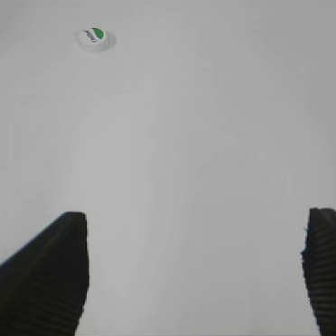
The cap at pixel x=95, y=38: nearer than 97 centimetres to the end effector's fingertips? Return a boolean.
True
